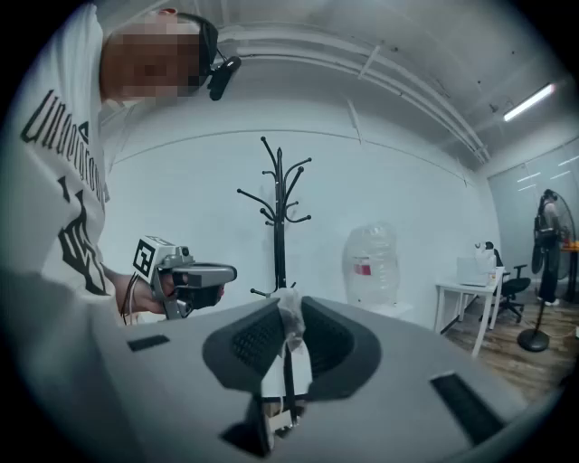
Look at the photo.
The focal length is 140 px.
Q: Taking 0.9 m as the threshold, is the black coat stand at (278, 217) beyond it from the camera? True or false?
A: False.
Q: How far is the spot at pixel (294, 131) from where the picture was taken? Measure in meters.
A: Somewhere near 0.967 m.
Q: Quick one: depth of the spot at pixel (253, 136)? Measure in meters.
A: Looks like 0.918 m.
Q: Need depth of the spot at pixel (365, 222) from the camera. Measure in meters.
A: Roughly 0.917 m.
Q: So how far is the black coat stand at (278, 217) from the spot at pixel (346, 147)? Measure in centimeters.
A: Straight line: 92.1 cm.
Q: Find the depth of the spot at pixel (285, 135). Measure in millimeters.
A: I'd estimate 950 mm.
